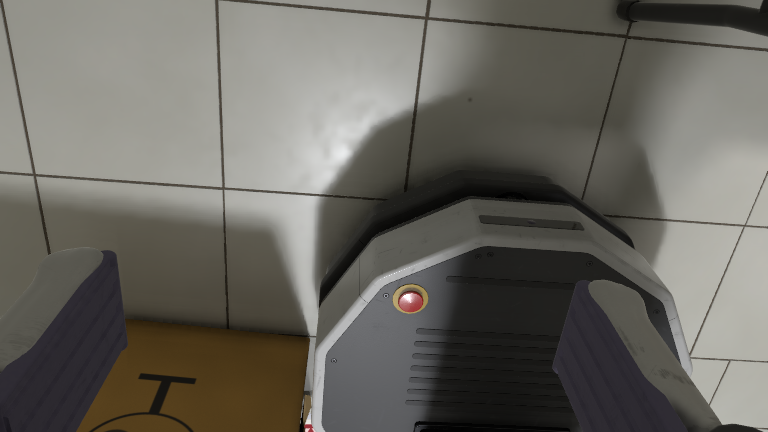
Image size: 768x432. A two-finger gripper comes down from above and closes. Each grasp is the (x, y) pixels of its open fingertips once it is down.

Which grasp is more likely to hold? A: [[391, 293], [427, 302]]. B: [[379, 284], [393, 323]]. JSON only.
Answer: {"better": "A", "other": "misses"}

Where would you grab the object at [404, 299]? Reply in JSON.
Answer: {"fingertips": [[389, 300], [431, 296]]}

